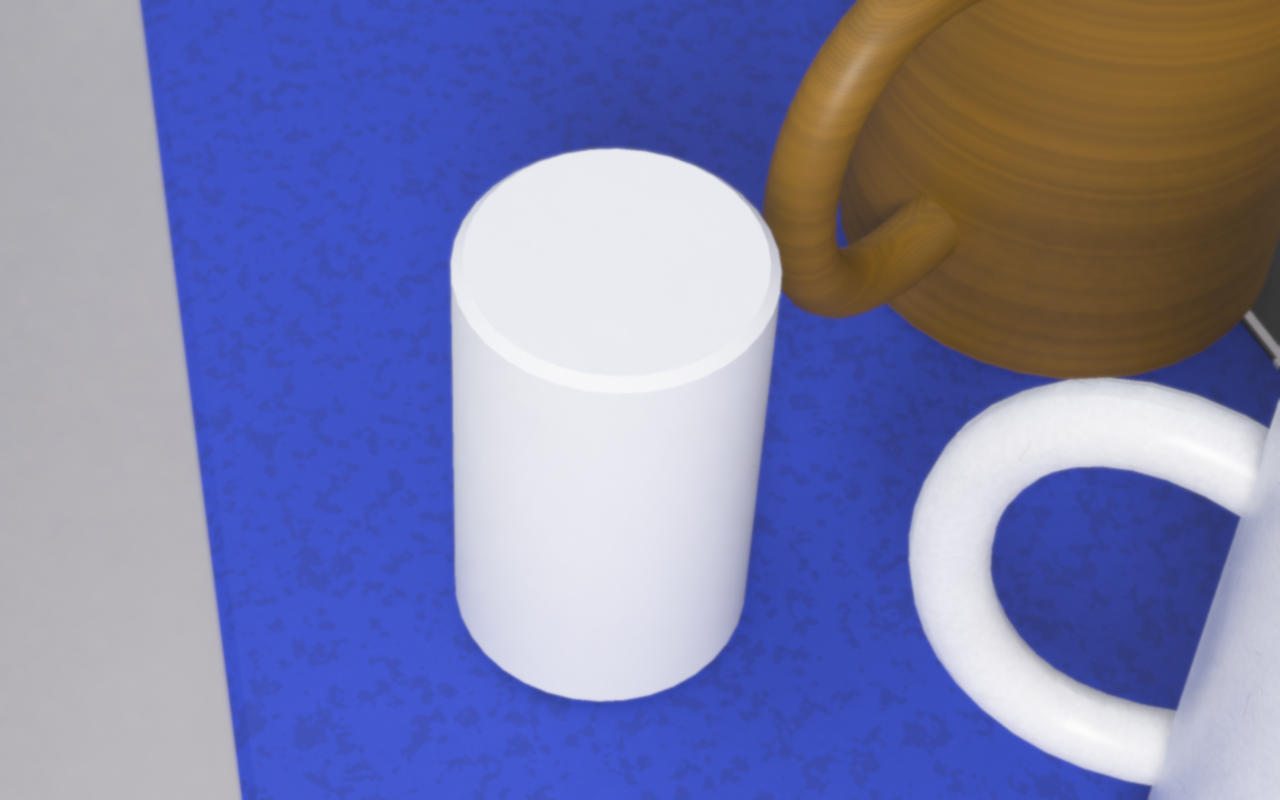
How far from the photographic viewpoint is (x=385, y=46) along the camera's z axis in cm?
47.4

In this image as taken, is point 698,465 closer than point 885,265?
Yes

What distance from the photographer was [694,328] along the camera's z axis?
0.346 metres

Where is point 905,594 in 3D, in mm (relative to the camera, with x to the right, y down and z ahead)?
(37, 27, 407)

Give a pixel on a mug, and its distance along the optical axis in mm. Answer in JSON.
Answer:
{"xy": [1037, 176], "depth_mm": 402}

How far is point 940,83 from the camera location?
40.2 centimetres

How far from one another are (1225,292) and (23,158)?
100.6 cm

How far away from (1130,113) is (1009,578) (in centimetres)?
6.8

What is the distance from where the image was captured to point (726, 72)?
473mm

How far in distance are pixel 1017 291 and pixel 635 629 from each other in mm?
83

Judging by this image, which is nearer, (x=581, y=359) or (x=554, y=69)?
(x=581, y=359)

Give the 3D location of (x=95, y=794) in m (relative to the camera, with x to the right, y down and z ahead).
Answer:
(-0.214, 0.155, 1.135)

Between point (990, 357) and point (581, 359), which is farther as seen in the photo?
point (990, 357)

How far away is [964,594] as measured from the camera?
0.348 metres

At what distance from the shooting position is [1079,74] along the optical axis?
1.266ft

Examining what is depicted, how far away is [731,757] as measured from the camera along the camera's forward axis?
0.388 metres

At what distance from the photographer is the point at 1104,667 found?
1.312ft

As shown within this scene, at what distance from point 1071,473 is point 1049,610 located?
0.083 feet
